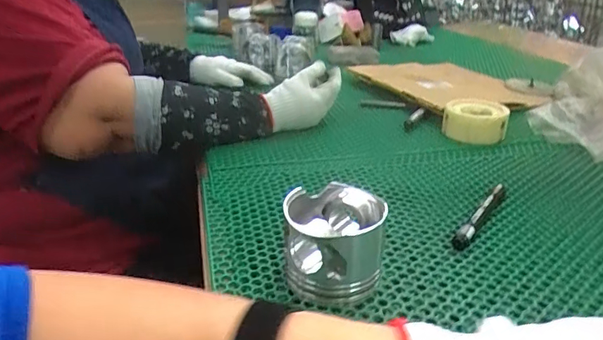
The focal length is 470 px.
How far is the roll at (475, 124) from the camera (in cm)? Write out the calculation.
Edges: (442, 121), (508, 121)
Physical size ≈ 10.6 cm
Apparent size = 508 − 442 = 66 px
Distance = focal length × physical size ÷ apparent size = 470 × 10.6 ÷ 66 = 75.5 cm
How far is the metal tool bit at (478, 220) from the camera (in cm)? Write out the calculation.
Edges: (503, 184), (454, 248)
Physical size ≈ 9.1 cm
Apparent size = √((503 − 454)² + (248 − 184)²) = 81 px
Distance = focal length × physical size ÷ apparent size = 470 × 9.1 ÷ 81 = 52.8 cm
